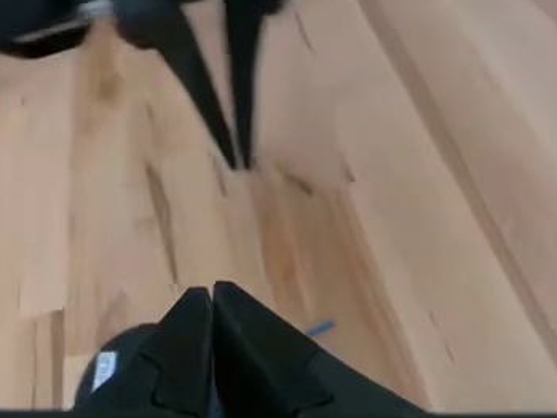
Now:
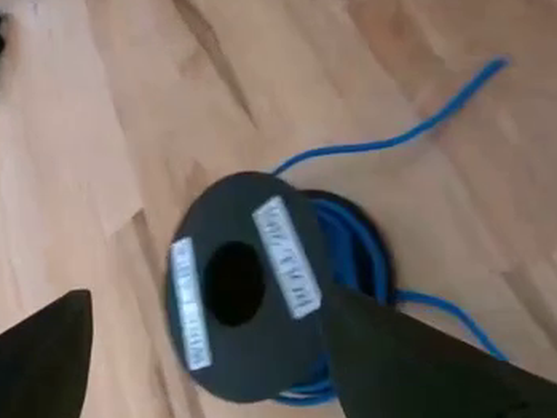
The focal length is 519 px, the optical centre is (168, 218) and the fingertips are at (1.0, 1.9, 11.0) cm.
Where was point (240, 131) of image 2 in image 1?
[165, 291]
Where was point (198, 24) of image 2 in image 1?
[160, 200]
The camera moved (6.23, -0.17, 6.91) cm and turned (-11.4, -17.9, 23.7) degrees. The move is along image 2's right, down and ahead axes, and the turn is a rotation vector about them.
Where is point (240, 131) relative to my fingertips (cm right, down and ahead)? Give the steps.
In image 1: (165, 291)
Lens distortion: small
With the camera's turn undone = (165, 291) rotated by (11.4, 17.9, -23.7) degrees = (337, 151)
Disparity in x = 337 - 240 = 97 px
Pixels from centre = 337 - 168 = 169 px
Depth = (focal length · move right - pixels from centre · move ahead) / disparity = (519 · 6.23 - 169 · 6.91) / 97 = (3233.37 - 1167.79) / 97 = 2065.58 / 97 = 21.3 cm
Right of the camera = (x - centre x) · depth / focal length = (240 - 168) · 21.3 / 519 = 3.0 cm
Down from the camera = (y - centre y) · depth / focal length = (131 - 218) · 21.3 / 519 = -3.6 cm
Offset = (right, down, depth) - fingertips = (3.0, -3.6, 21.3) - (1.0, 1.9, 11.0) = (2.0, -5.5, 10.3) cm
Would the fingertips close on that exact spot? no
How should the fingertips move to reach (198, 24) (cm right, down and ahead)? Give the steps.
In image 1: (160, 200)
Lens distortion: small
With the camera's turn undone = (160, 200) rotated by (11.4, 17.9, -23.7) degrees = (295, 64)
Disparity in x = 295 - 198 = 97 px
Pixels from centre = 295 - 168 = 127 px
Depth = (focal length · move right - pixels from centre · move ahead) / disparity = (519 · 6.23 - 127 · 6.91) / 97 = (3233.37 - 877.57) / 97 = 2355.8 / 97 = 24.3 cm
Right of the camera = (x - centre x) · depth / focal length = (198 - 168) · 24.3 / 519 = 1.4 cm
Down from the camera = (y - centre y) · depth / focal length = (24 - 218) · 24.3 / 519 = -9.1 cm
Offset = (right, down, depth) - fingertips = (1.4, -9.1, 24.3) - (1.0, 1.9, 11.0) = (0.4, -11.0, 13.3) cm
Would the fingertips close on that exact spot? no
